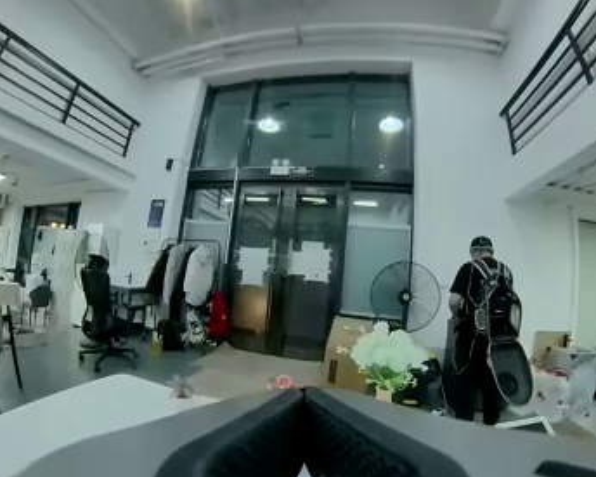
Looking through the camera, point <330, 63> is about 417.1 centimeters away.
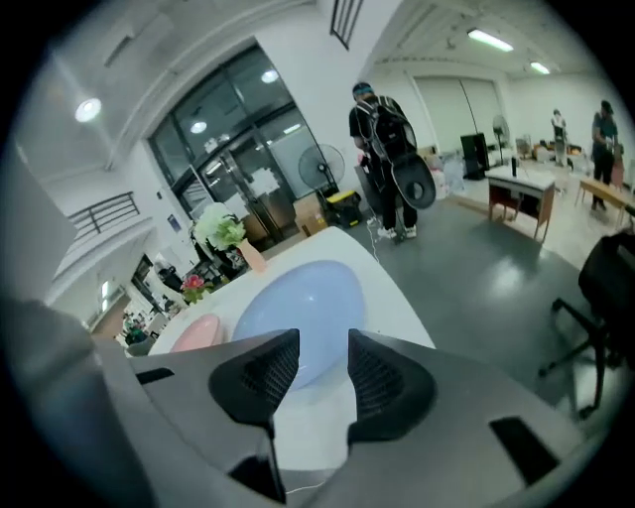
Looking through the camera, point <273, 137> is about 268.8 centimeters away.
